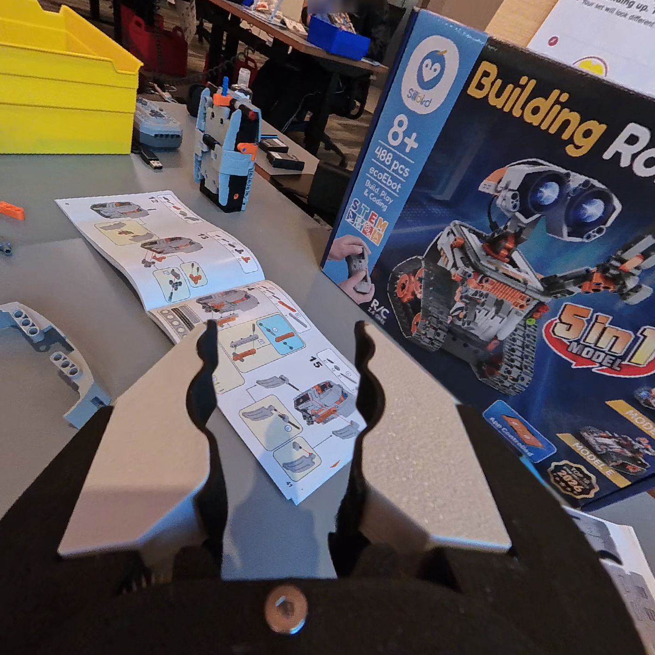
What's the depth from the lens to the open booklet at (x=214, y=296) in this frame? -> The open booklet at (x=214, y=296) sits about 316 mm away.
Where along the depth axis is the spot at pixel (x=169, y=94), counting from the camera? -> Approximately 2912 mm.
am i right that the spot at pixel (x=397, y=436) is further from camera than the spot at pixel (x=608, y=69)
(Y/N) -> N
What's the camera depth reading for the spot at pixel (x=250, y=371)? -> The depth is 272 mm.
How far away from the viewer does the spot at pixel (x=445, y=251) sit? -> The depth is 309 mm.
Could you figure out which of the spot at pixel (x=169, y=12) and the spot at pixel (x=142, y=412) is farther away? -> The spot at pixel (x=169, y=12) is more distant.
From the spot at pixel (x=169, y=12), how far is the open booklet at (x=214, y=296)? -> Roughly 4983 mm in a straight line.
